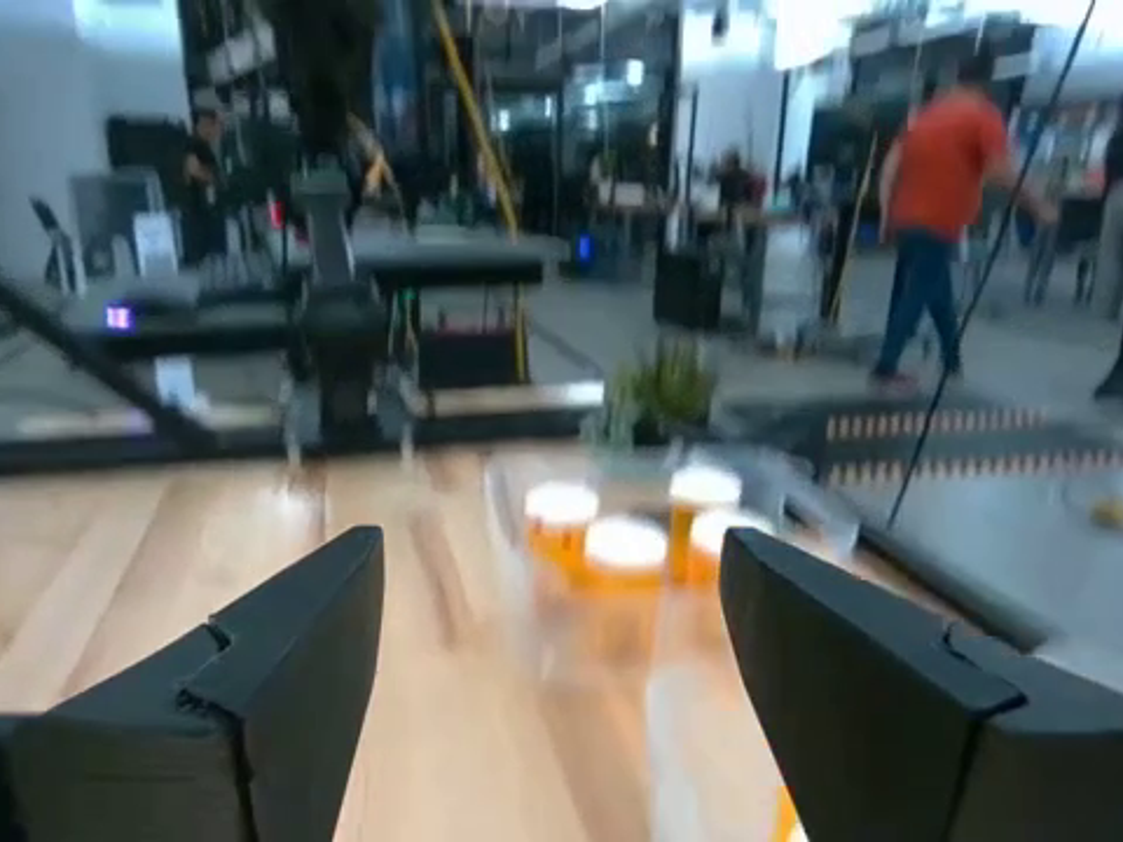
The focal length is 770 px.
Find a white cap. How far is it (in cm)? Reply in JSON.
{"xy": [560, 504], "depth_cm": 46.7}
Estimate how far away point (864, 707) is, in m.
0.074
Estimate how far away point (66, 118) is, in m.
4.276
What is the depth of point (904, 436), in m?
3.177
